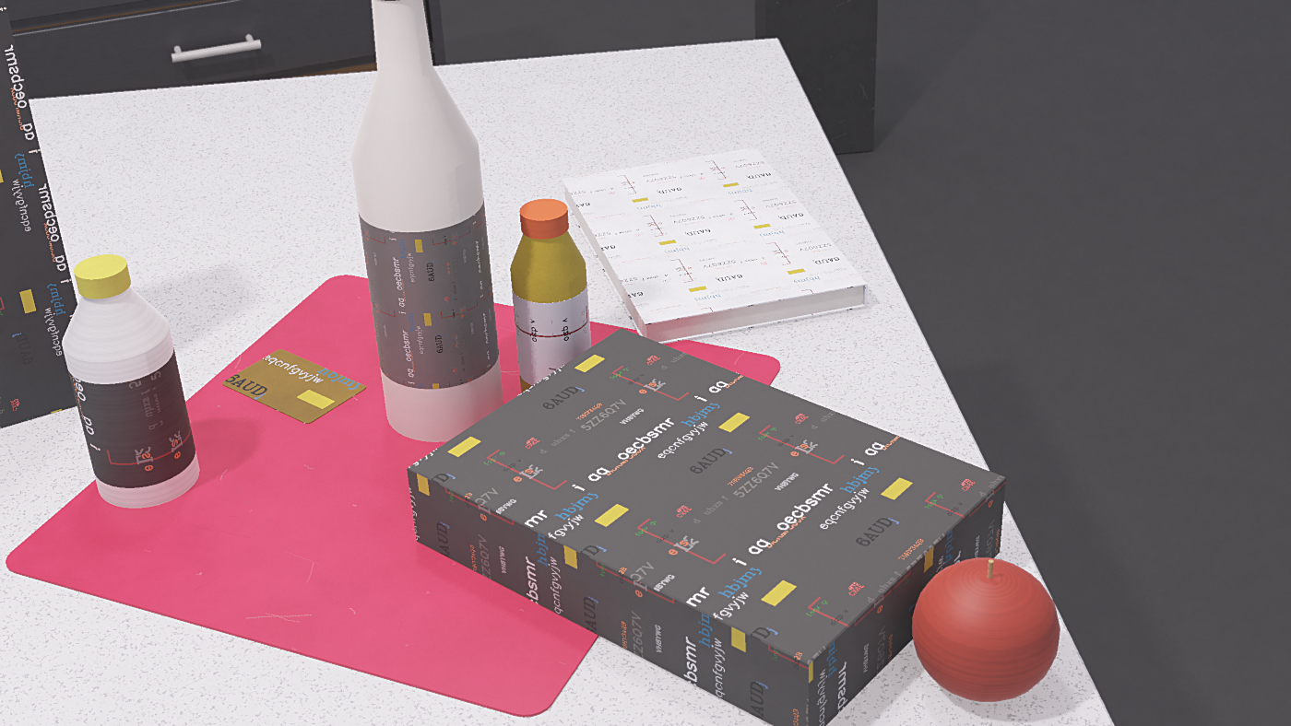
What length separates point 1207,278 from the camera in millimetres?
2580

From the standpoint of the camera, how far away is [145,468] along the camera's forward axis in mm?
1065

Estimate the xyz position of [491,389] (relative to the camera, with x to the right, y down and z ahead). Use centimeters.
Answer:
(-9.8, 1.7, 112.8)

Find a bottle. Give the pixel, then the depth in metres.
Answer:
(128, 390), 1.035 metres

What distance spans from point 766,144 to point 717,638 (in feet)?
2.211

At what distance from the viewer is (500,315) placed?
4.126ft

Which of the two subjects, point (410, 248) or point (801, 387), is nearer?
point (410, 248)

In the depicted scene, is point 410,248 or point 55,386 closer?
point 410,248

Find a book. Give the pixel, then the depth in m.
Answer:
[710,246], 1.293 m

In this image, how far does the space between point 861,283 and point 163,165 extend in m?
0.621

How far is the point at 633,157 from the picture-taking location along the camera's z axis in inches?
57.99

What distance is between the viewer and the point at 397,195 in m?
1.035

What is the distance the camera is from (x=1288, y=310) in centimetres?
249.5

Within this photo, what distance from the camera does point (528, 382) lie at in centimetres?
115.2

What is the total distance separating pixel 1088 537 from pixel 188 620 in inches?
52.73

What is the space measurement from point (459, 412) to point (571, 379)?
82 millimetres

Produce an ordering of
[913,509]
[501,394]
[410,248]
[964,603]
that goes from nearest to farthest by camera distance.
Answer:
1. [964,603]
2. [913,509]
3. [410,248]
4. [501,394]

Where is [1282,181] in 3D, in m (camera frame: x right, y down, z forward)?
(1.012, -0.288, 2.830)

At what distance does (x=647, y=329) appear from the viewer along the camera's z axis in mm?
1209
